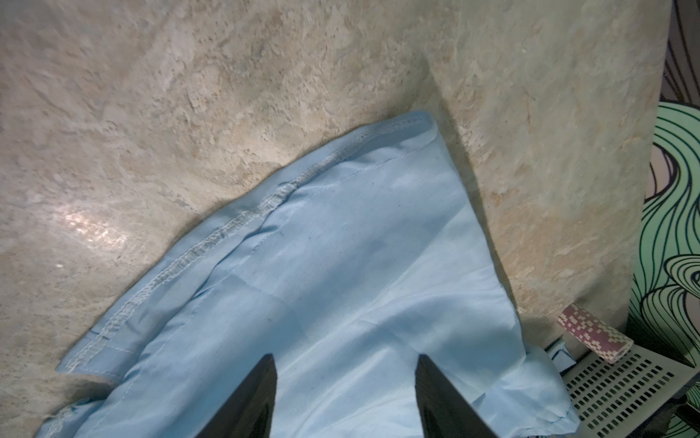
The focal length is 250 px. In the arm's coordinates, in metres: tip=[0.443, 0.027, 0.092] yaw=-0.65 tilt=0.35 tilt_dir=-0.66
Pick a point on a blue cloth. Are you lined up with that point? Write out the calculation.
Blue cloth: at (339, 272)
Spot straight below the gripper: (301, 256)
Error right in the picture: about 0.024 m
Error up in the picture: about -0.015 m
Picture right, in the arm's axes = (cos(yaw), sin(yaw)) = (cos(-0.65), sin(-0.65)) = (0.796, -0.605)
Picture up, in the arm's axes = (-sin(yaw), cos(yaw)) = (0.605, 0.796)
Move = error right * picture right + error up * picture up = 0.024 * (0.796, -0.605) + (-0.015) * (0.605, 0.796) = (0.010, -0.026) m
Goal = tip + move = (0.443, 0.027) + (0.010, -0.026) = (0.453, 0.001) m
Distance to move = sqrt(0.010^2 + (-0.026)^2) = 0.028 m
Lined up (within 0.02 m)? 0.028 >= 0.02, so no
